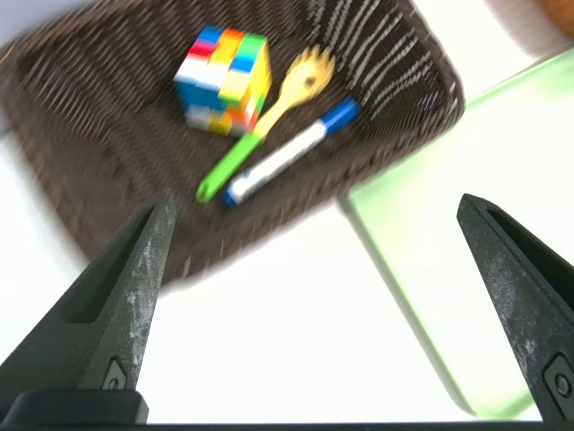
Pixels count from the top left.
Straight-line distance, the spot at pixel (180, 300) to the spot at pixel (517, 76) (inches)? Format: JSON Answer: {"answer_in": 16.4}
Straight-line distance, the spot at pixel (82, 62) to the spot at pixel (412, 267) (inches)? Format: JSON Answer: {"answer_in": 12.7}
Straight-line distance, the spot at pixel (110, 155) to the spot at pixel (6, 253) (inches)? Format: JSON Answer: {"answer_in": 4.9}
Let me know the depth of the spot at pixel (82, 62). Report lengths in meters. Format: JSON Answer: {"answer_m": 0.287}
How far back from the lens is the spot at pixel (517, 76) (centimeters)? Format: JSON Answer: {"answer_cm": 41.5}
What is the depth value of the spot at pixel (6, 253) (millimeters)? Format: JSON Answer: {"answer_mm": 331}
